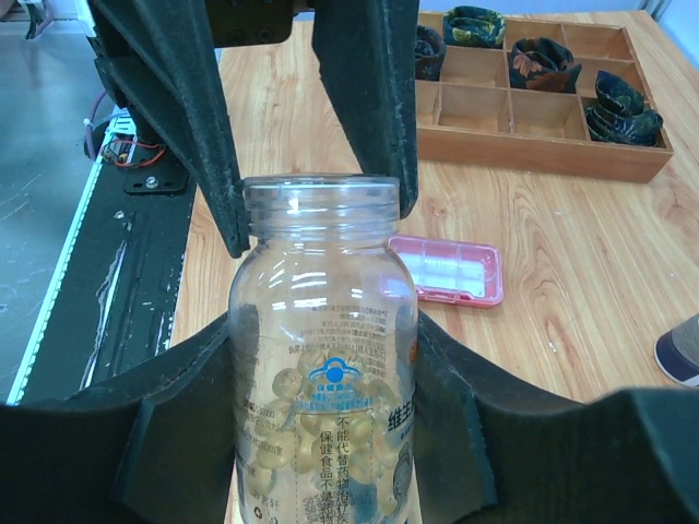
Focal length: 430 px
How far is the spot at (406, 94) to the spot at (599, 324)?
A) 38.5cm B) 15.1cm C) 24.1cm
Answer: A) 38.5cm
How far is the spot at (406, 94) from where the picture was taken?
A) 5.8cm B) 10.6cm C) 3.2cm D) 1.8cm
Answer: B) 10.6cm
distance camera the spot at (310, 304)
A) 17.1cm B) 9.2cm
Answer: B) 9.2cm
